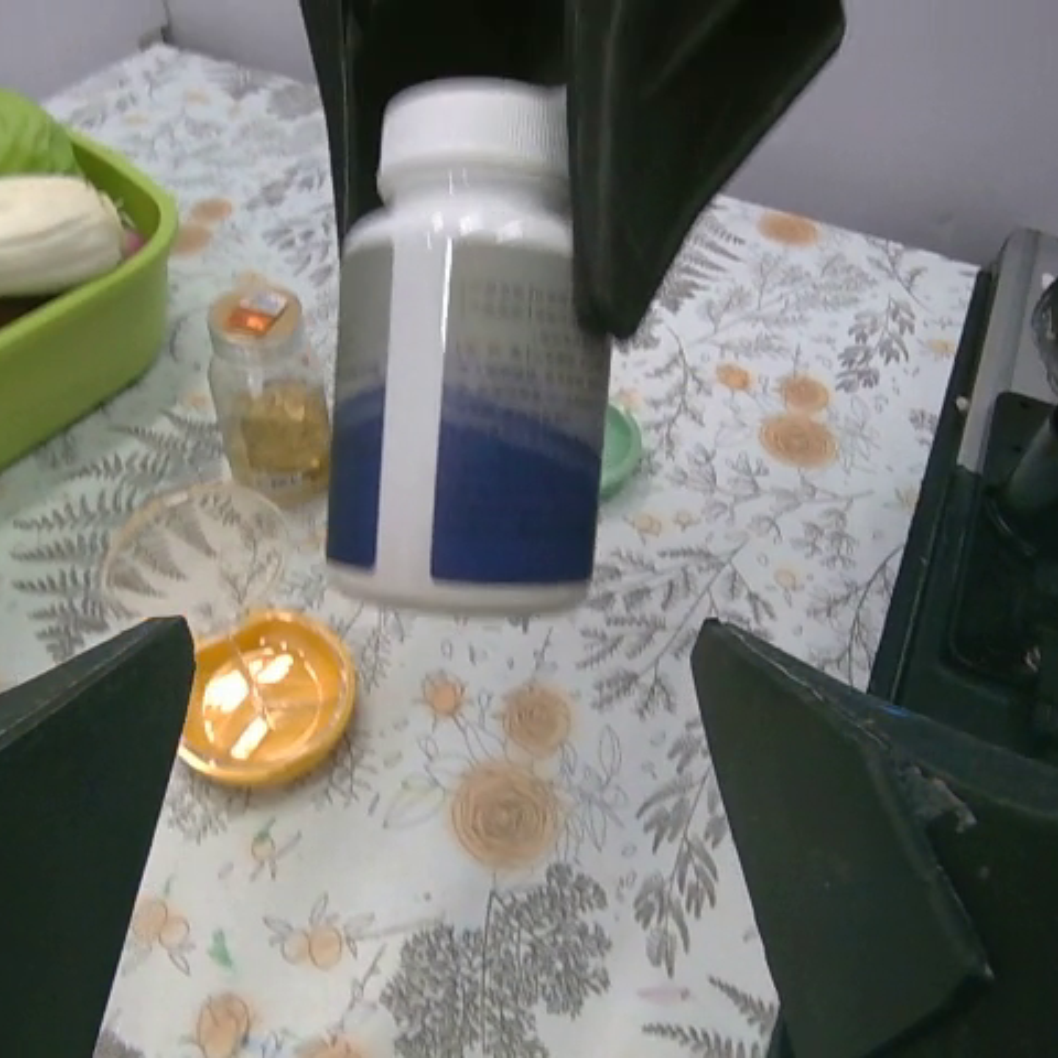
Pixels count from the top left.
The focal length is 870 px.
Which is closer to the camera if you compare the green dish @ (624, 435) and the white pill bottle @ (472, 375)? the white pill bottle
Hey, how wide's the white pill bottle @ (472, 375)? 1.8 inches
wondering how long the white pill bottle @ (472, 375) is 3.4 inches
